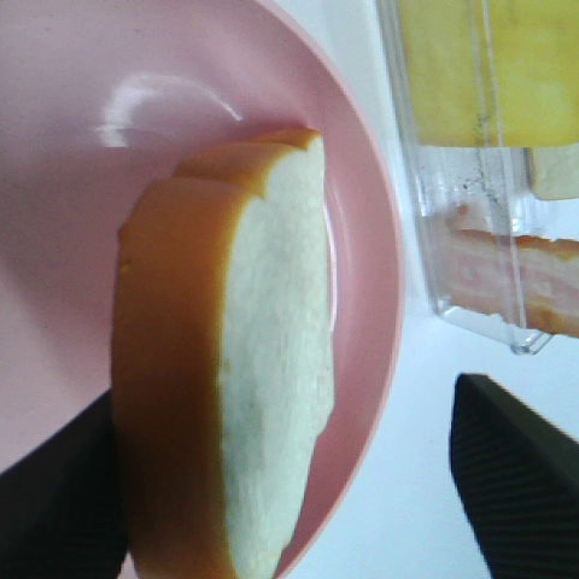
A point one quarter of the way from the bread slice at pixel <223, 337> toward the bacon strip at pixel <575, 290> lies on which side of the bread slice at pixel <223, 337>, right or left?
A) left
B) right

B

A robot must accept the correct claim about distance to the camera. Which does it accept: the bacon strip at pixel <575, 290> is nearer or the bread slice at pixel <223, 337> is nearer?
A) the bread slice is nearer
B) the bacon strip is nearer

A

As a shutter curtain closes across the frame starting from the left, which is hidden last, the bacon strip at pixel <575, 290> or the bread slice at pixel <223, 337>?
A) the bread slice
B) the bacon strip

B

